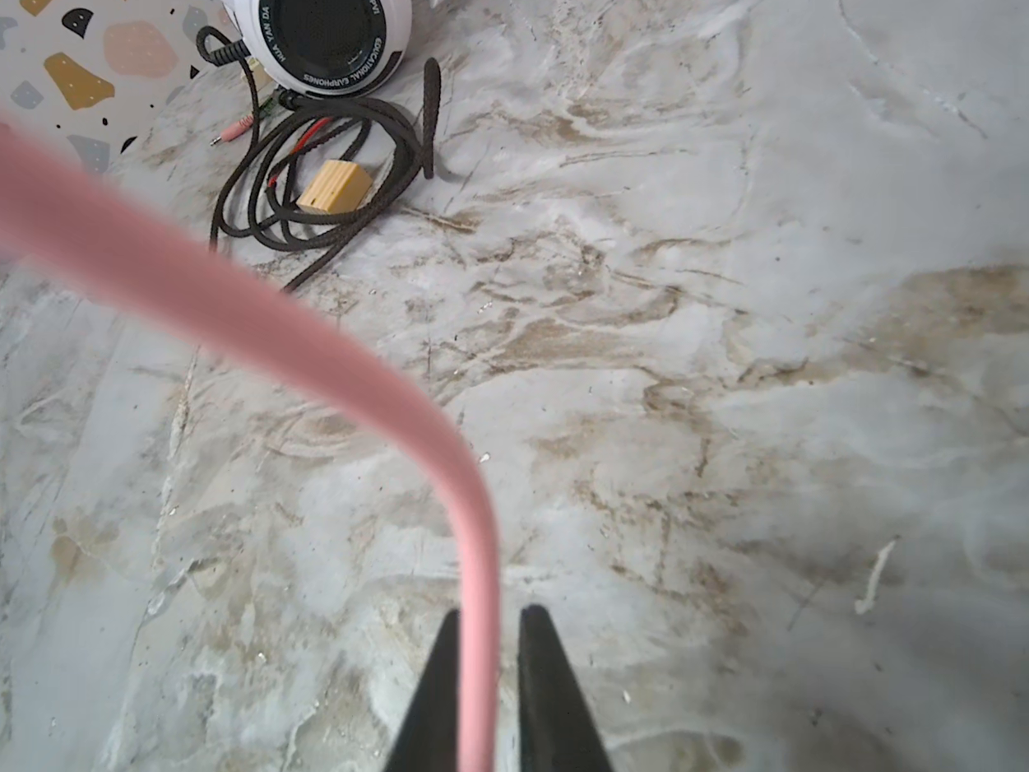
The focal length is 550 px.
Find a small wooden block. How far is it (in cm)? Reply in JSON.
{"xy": [340, 186], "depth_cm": 29.0}
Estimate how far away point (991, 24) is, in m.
0.18
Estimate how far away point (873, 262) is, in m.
0.16
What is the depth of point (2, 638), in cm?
25.7
